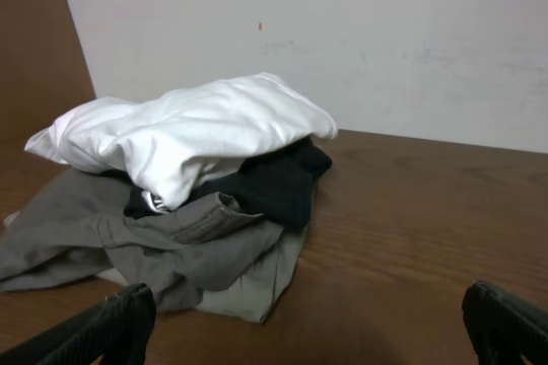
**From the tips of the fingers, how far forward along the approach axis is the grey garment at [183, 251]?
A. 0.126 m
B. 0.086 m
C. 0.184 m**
A.

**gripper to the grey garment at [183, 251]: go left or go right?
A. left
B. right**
A.

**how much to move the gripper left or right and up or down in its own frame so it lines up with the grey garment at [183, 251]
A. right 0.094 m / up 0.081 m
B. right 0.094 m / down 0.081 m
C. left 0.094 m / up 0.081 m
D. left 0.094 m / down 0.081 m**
D.

